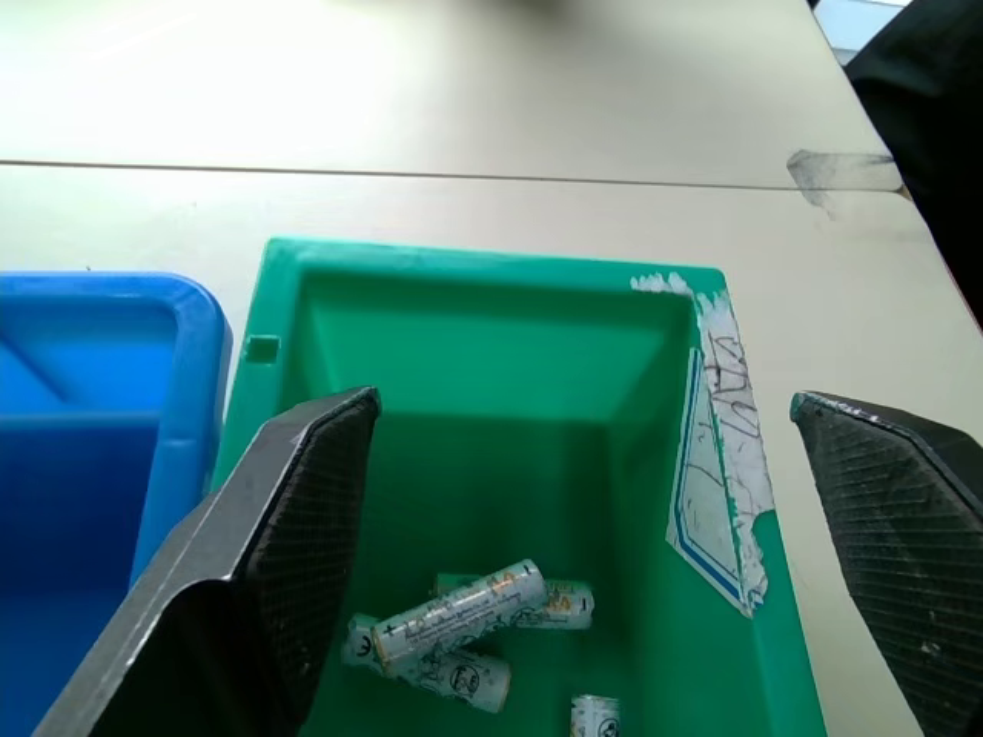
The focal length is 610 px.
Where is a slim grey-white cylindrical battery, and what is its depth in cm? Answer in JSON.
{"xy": [441, 625], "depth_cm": 16.4}
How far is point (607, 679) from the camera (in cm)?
17.6
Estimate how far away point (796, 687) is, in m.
0.113
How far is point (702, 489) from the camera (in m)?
0.145
